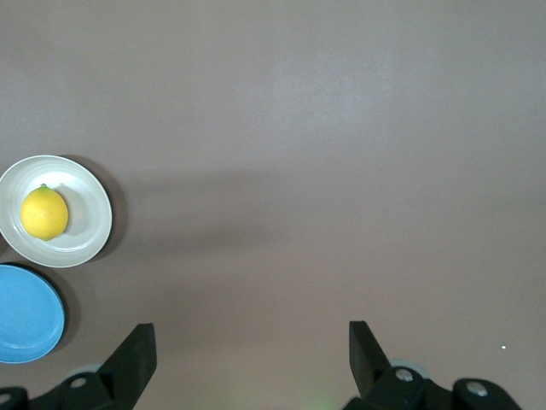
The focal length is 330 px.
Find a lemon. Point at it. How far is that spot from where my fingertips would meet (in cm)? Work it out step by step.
Where the fingertips would meet: pixel (253, 326), depth ≈ 16.4 cm
Lemon: pixel (45, 213), depth ≈ 52.0 cm
Forward = object depth − fingertip depth = 52.0 − 16.4 = 35.6 cm
Right of the fingertips ≈ -35.4 cm
Down from the fingertips ≈ -4.9 cm
Total distance = √(forward² + right² + down²) = √(35.6² + (-35.4)² + (-4.9)²) = 50.4 cm
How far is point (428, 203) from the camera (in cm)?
59.2
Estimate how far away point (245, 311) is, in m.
0.632
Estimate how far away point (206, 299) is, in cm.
62.5
